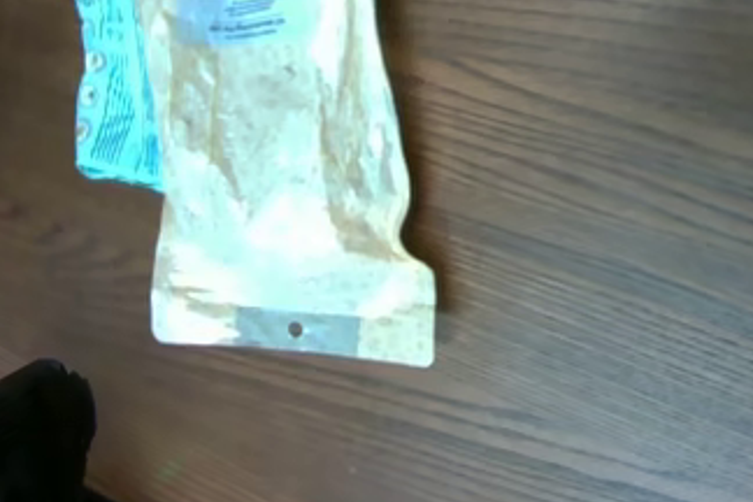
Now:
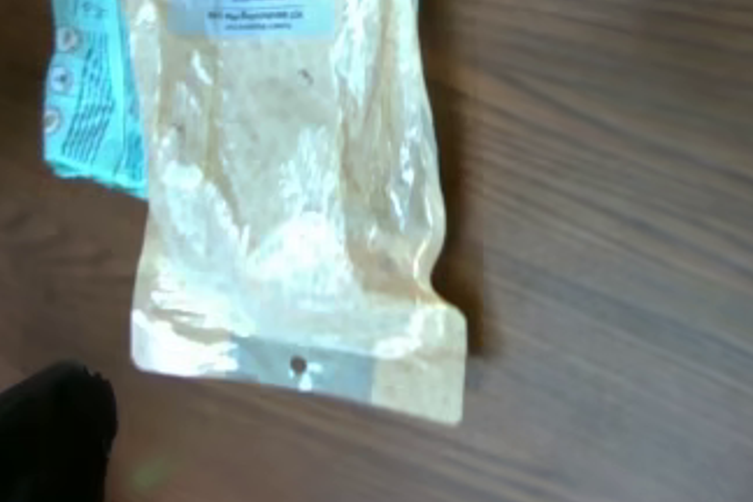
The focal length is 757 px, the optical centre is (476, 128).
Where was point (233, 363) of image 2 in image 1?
[239, 332]
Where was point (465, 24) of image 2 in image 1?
[418, 21]
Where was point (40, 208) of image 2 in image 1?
[71, 219]
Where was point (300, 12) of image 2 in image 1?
[283, 19]
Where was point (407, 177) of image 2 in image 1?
[376, 150]
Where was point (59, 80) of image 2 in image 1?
[88, 96]
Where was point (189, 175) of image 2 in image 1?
[196, 159]
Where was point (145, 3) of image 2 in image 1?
[157, 19]
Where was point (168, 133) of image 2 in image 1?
[178, 126]
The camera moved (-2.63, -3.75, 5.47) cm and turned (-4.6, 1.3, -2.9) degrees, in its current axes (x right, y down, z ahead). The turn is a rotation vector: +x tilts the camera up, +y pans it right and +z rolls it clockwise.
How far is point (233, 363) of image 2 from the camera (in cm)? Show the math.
In image 1: (239, 332)
Lens distortion: small
With the camera's turn undone = (239, 332) rotated by (4.6, -1.3, 2.9) degrees = (216, 257)
Parallax in y = 257 - 363 = -106 px
Pixels from centre = 257 - 128 = 129 px
Depth = (focal length · move down - pixels from centre · move ahead) / parallax = (757 · (-3.75) - 129 · 5.47) / (-106) = (-2838.75 - 705.63) / (-106) = -3544.38 / (-106) = 33.4 cm
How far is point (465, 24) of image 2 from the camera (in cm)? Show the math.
In image 1: (418, 21)
Lens distortion: small
With the camera's turn undone = (418, 21) rotated by (4.6, -1.3, 2.9) degrees = (407, -45)
Parallax in y = -45 - 24 = -69 px
Pixels from centre = -45 - 128 = -173 px
Depth = (focal length · move down - pixels from centre · move ahead) / parallax = (757 · (-3.75) - (-173) · 5.47) / (-69) = (-2838.75 - (-946.31)) / (-69) = -1892.44 / (-69) = 27.4 cm
